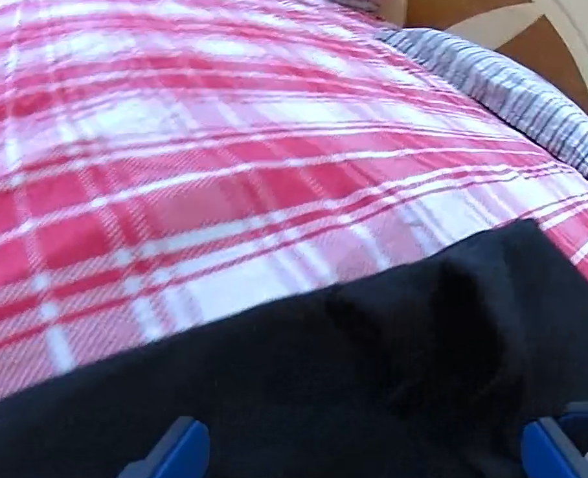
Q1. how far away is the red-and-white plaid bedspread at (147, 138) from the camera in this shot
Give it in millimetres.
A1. Around 240 millimetres

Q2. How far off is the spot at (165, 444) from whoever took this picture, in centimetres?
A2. Around 8.9 centimetres

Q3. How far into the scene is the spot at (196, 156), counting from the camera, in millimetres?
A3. Around 239 millimetres

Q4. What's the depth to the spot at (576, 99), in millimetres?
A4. Around 812 millimetres

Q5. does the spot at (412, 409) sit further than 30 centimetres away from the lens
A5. No

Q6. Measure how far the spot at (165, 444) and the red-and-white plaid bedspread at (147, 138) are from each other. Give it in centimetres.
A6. Around 20.0 centimetres

